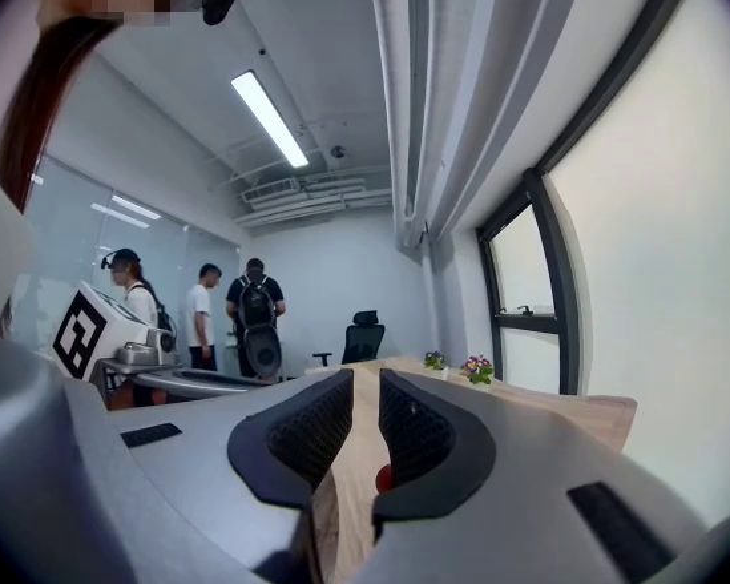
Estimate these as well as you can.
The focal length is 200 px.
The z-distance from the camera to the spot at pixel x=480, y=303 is 174 cm.
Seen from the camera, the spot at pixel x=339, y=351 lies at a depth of 306 cm.
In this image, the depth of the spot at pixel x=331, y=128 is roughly 205 cm.
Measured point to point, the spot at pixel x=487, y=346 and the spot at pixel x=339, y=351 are 209 cm apart.
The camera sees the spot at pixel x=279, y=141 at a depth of 164 cm.
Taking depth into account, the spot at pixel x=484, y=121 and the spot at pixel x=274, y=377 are 267 cm apart.
